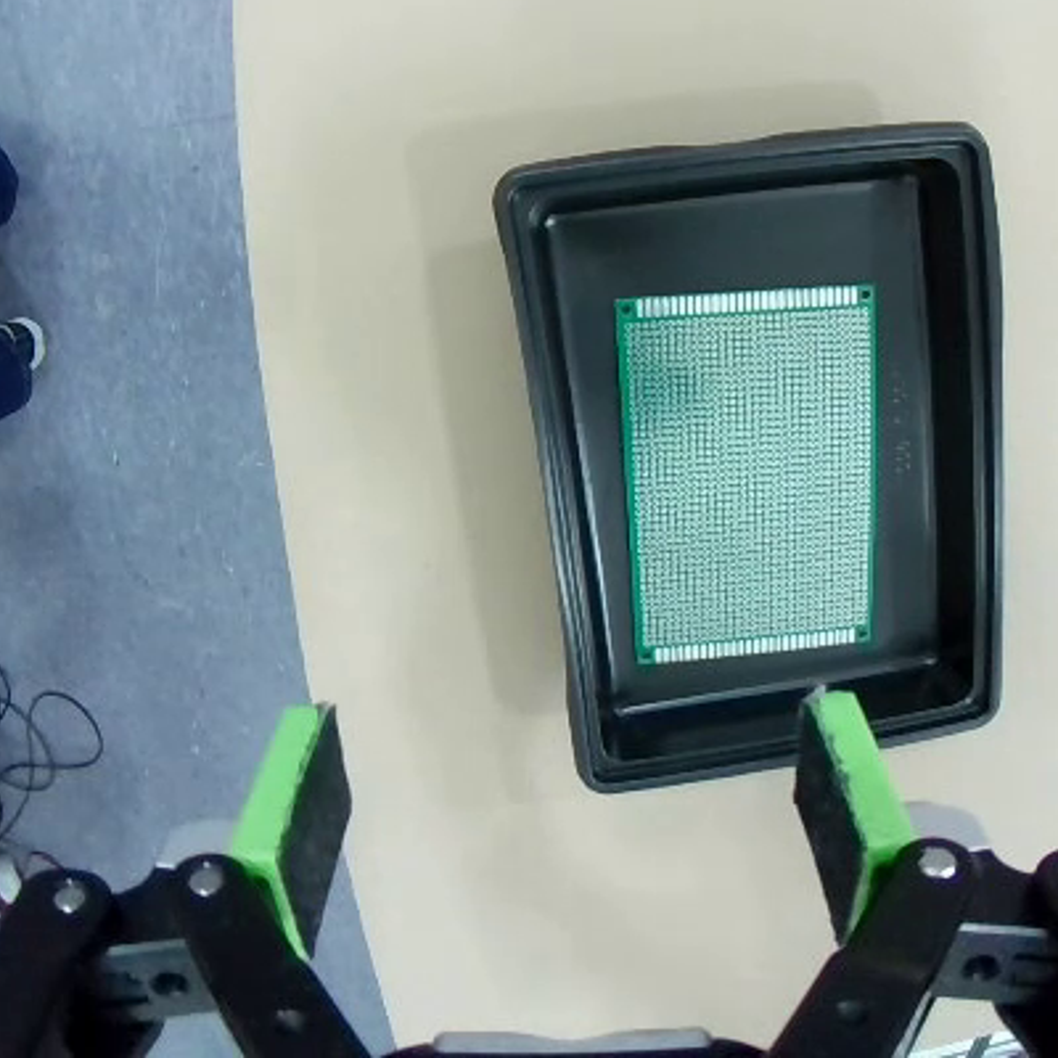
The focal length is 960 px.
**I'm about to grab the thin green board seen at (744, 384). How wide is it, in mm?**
78 millimeters

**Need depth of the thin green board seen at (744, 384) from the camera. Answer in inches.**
11.2 inches

